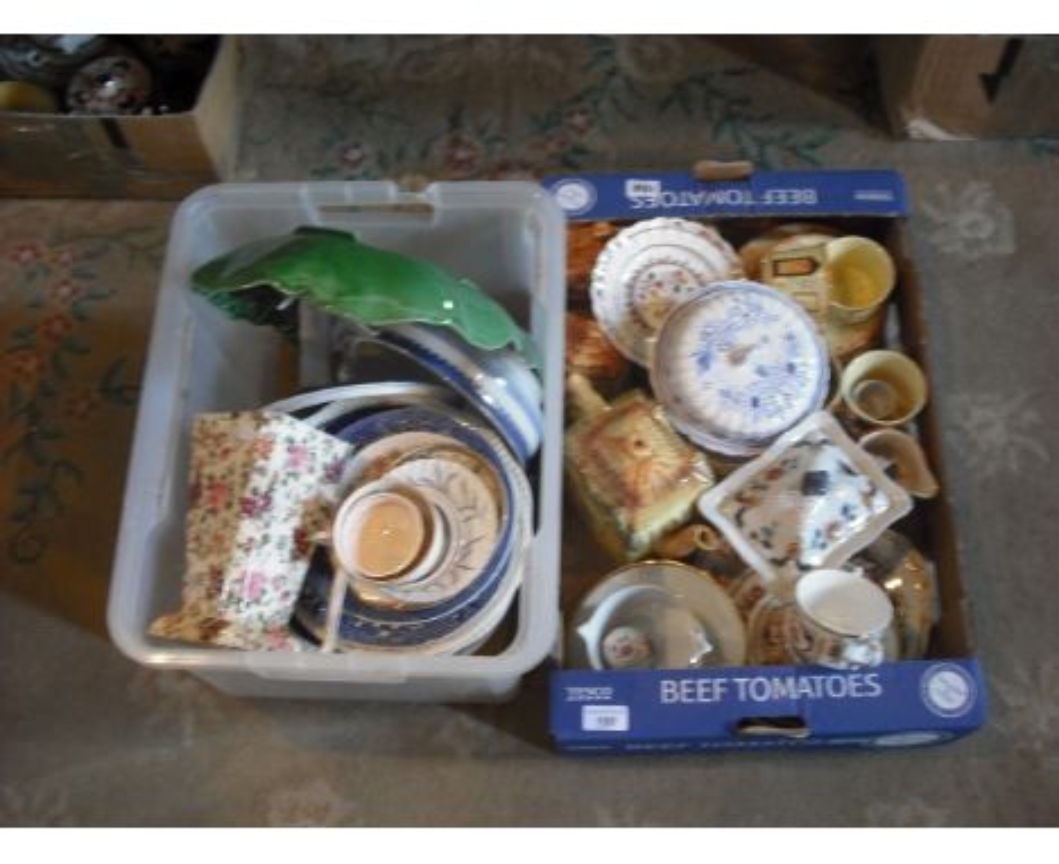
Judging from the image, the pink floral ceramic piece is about 0.7 feet long.
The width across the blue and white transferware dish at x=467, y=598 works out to 0.8 feet.
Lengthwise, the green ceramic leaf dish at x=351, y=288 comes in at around 1.0 feet.
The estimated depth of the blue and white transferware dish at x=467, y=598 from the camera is 5.3 feet.
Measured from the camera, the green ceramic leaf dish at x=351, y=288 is 5.1 feet away.
